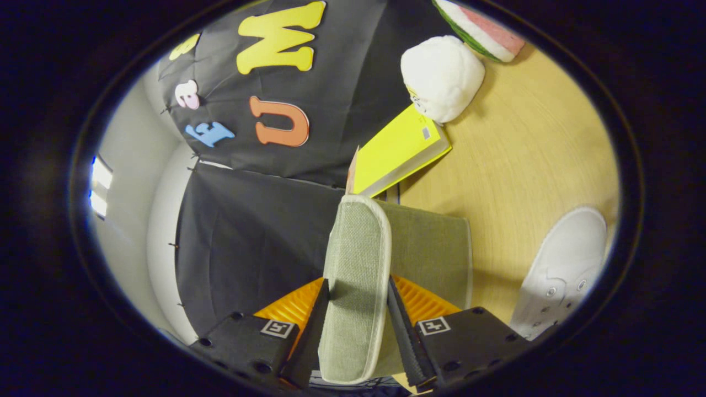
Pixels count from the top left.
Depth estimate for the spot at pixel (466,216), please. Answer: Maybe 21.1 centimetres.
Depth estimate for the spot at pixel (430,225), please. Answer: Maybe 17.1 centimetres.
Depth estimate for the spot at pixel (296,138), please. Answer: Maybe 73.0 centimetres.
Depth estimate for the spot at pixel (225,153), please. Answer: Maybe 85.4 centimetres.
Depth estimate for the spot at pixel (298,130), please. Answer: Maybe 68.5 centimetres.
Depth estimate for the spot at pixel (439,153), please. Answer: Maybe 27.2 centimetres.
